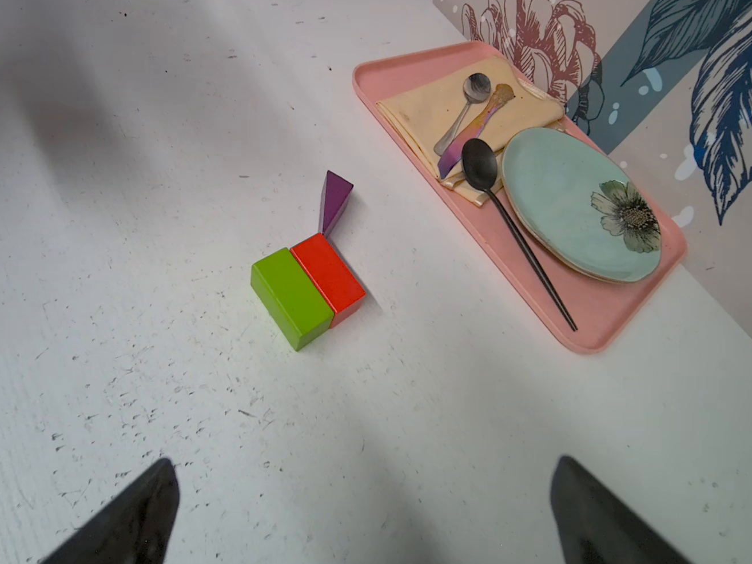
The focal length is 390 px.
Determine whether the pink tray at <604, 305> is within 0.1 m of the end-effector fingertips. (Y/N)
N

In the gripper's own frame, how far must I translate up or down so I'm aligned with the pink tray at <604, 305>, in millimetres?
The up/down offset of the pink tray at <604, 305> from the tool axis, in the tool frame, is 122 mm down.

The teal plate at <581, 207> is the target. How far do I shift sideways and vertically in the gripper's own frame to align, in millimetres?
The in-plane displacement from the gripper axis to the teal plate at <581, 207> amounts to 240 mm to the right and 61 mm down.

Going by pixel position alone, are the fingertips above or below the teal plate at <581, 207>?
The fingertips appear below the teal plate at <581, 207> in the picture.

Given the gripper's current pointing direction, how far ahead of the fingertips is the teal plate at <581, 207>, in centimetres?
Something like 35.6 cm.

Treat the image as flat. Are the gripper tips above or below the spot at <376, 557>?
The gripper tips appear above the spot at <376, 557> in the image.

